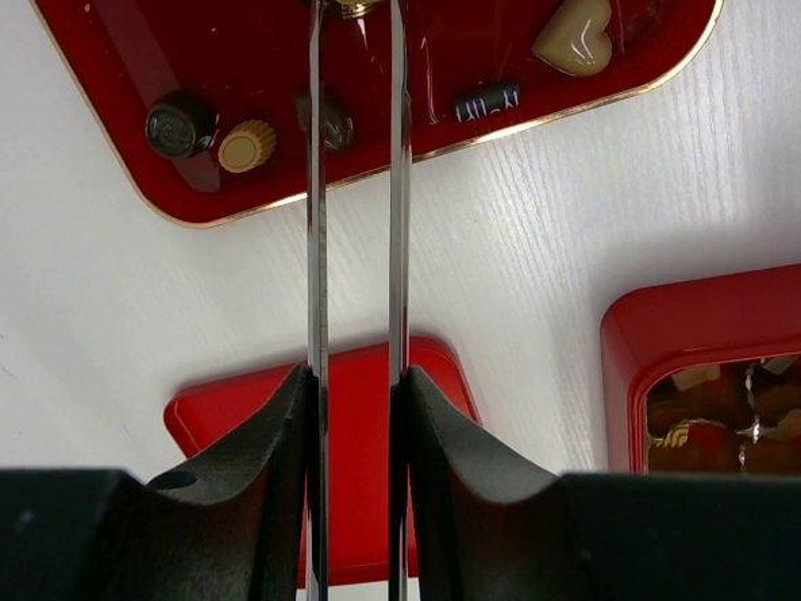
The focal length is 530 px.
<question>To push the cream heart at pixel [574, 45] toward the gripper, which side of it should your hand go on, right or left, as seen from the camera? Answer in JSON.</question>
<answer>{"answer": "right"}</answer>
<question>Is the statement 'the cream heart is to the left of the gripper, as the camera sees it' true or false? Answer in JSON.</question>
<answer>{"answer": "false"}</answer>
